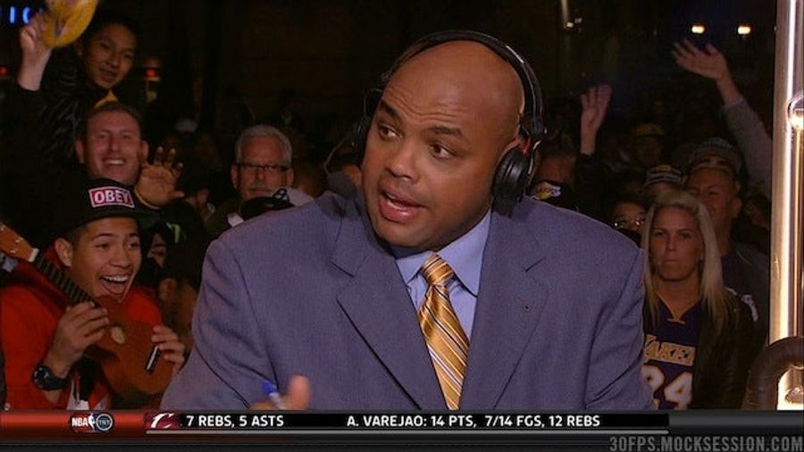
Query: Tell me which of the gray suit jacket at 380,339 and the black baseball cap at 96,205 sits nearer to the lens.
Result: Looking at the gray suit jacket at 380,339 and the black baseball cap at 96,205, the camera sits closer to the gray suit jacket.
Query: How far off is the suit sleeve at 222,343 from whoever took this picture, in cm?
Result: Seen from the camera, the suit sleeve at 222,343 lies at a depth of 232.8 centimetres.
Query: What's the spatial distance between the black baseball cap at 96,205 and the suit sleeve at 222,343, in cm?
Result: The distance of the black baseball cap at 96,205 from the suit sleeve at 222,343 is about 80.0 centimetres.
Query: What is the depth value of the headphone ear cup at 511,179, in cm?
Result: The headphone ear cup at 511,179 has a depth from the camera of 239.7 centimetres.
